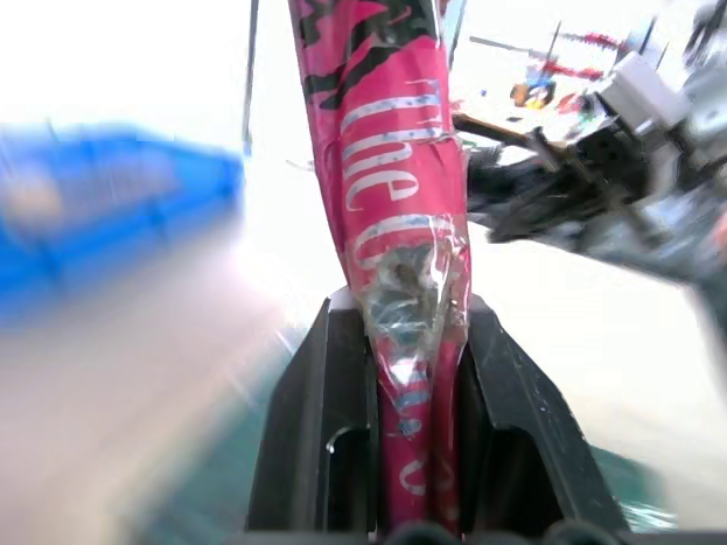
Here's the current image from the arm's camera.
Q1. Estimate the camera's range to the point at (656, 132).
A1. 24.9 cm

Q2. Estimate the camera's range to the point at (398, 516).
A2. 6.4 cm

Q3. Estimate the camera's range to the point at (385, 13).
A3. 6.9 cm

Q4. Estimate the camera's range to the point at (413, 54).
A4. 7.0 cm

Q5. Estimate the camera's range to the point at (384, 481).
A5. 6.4 cm

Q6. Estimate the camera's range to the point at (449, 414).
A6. 6.3 cm

